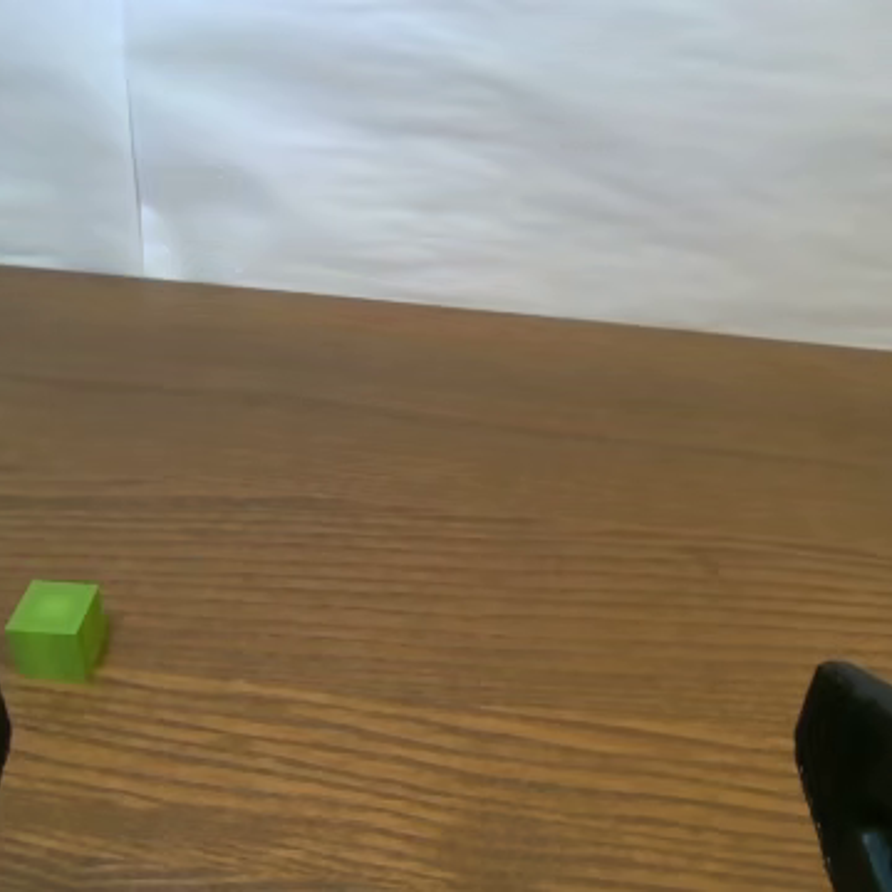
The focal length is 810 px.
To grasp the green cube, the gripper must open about 34 mm.
